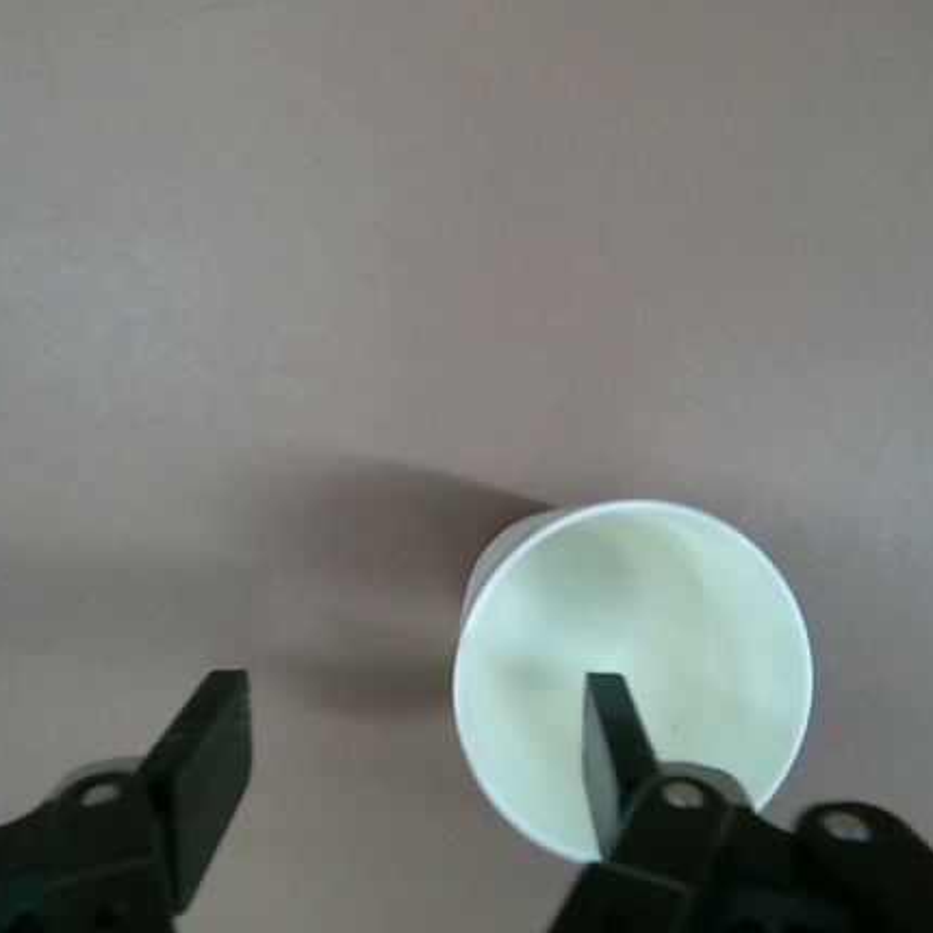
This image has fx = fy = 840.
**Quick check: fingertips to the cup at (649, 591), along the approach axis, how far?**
2.5 in

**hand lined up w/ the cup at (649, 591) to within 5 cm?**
nope

